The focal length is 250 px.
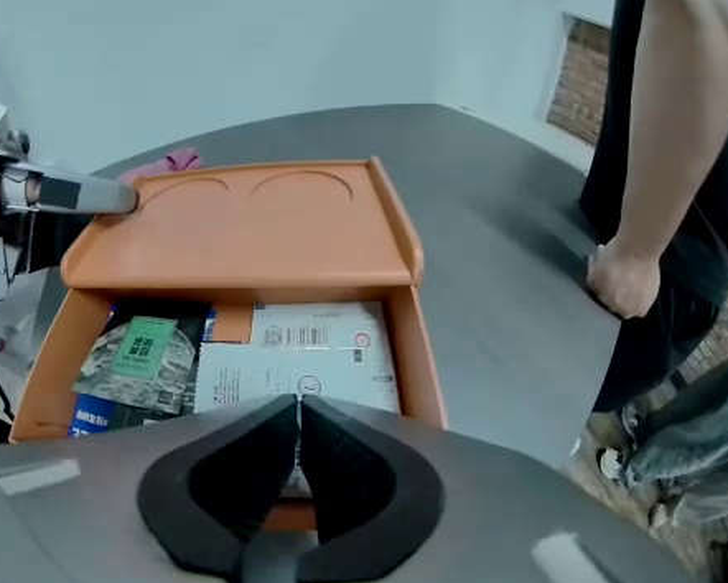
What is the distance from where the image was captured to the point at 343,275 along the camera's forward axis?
13.5cm

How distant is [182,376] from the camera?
126 mm

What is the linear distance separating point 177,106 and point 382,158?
1.568 ft

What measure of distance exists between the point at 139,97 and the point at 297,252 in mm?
596

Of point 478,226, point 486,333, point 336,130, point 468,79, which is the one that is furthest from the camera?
point 468,79

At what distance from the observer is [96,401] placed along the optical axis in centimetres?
9.9

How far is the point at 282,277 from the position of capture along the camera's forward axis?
5.05 inches

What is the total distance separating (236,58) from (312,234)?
59.6 cm

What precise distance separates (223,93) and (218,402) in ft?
2.13

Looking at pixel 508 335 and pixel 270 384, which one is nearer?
pixel 270 384

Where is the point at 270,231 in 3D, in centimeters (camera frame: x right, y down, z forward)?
(-5.9, -3.9, 14.8)

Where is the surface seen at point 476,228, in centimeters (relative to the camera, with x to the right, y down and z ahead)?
(14.7, -7.9, 31.3)

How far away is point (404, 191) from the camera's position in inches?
13.40

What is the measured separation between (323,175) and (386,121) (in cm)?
51.4

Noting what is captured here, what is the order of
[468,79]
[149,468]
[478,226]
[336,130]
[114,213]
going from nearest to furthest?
[149,468] → [114,213] → [478,226] → [336,130] → [468,79]

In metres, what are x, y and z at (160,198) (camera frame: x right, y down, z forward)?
(-0.171, -0.081, 0.159)

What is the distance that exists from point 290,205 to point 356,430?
5.93 inches

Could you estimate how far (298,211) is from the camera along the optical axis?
0.17 m

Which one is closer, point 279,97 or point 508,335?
point 508,335

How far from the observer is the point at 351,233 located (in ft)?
0.52

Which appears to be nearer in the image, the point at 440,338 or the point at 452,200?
the point at 440,338

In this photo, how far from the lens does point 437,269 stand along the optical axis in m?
0.26

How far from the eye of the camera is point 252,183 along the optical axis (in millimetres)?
181
